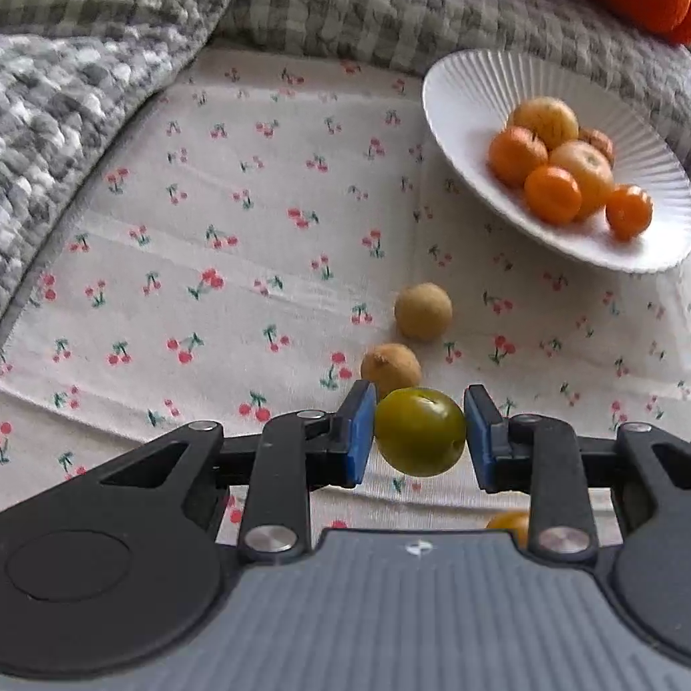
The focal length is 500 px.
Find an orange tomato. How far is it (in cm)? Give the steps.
Pixel: (553, 195)
Edges: (531, 173), (574, 216)
Size in pixels = sqrt((574 - 531)^2 + (216 - 173)^2) = 61 px
Real size: about 3.6 cm
Distance = focal length * real size / size in pixels = 500 * 3.6 / 61 = 29.5 cm
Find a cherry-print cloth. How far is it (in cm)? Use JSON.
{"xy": [234, 261], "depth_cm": 23.9}
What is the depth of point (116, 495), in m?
0.062
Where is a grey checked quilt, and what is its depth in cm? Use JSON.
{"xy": [34, 41], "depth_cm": 22.0}
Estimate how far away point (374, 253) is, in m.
0.267
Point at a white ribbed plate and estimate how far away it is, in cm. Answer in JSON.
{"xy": [472, 89], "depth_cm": 33.5}
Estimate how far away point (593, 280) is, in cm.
30.6
